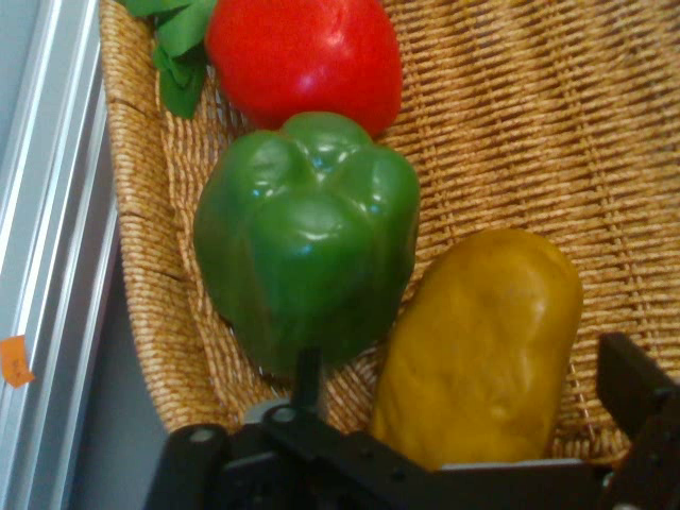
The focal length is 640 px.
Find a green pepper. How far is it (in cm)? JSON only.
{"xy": [309, 239], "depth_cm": 18.1}
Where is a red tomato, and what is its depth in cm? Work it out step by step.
Location: (303, 58)
Edge pixels: (216, 68), (401, 68)
Size in the image = 401 - 216 = 185 px
Physical size ≈ 7.0 cm
Depth = focal length * physical size / size in the image = 640 * 7.0 / 185 = 24.2 cm
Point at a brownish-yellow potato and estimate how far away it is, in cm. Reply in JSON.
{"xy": [483, 344], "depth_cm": 19.3}
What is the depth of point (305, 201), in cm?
18.4
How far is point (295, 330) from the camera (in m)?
0.20
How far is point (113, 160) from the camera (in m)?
0.23
